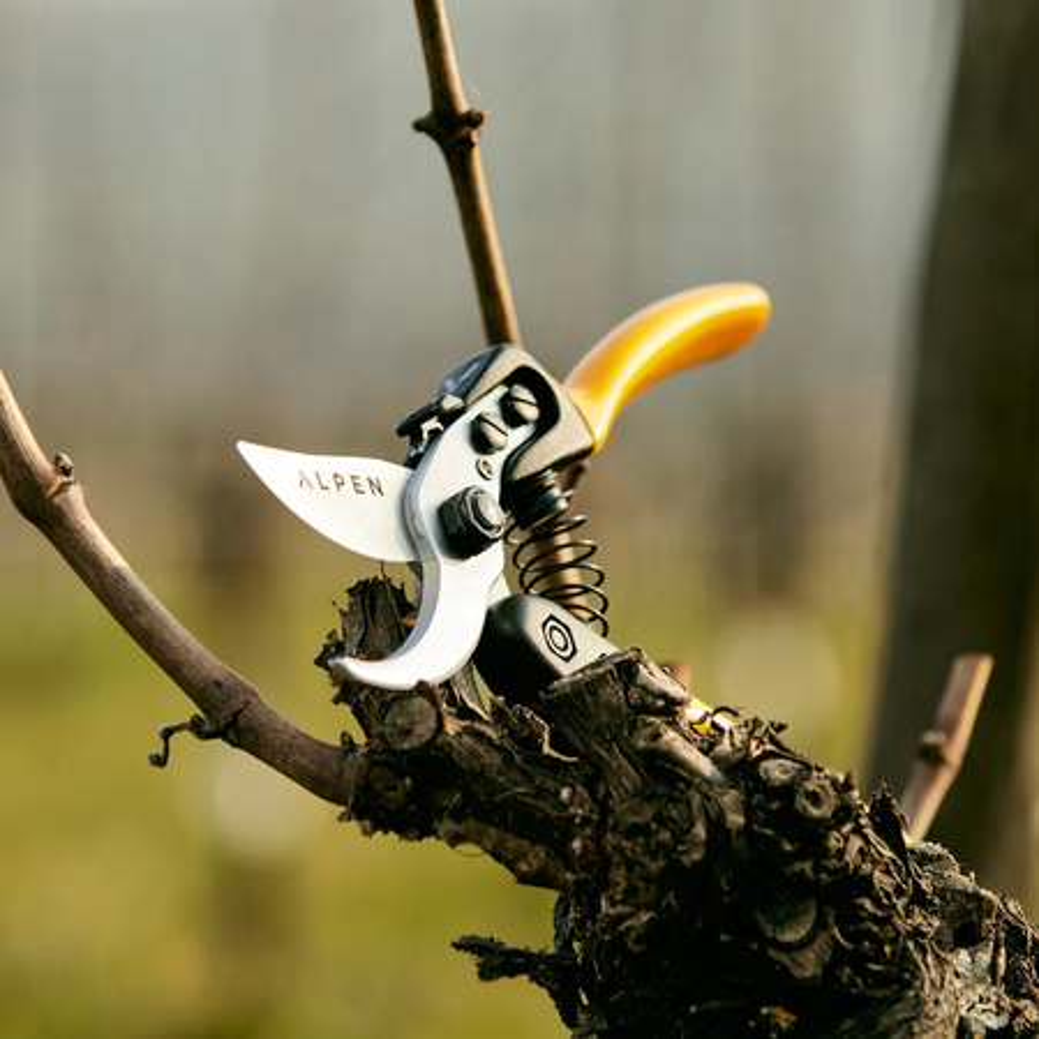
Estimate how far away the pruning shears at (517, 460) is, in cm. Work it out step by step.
Opposite edges: (273, 494), (771, 301)
Real size parallel to the image plane ≈ 13.1 cm
Size in the image = √((771 - 273)² + (494 - 301)²) = 534 px
Focal length ≈ 4760 px
Depth = focal length · real size / size in the image = 4760 · 13.1 / 534 = 116.8 cm
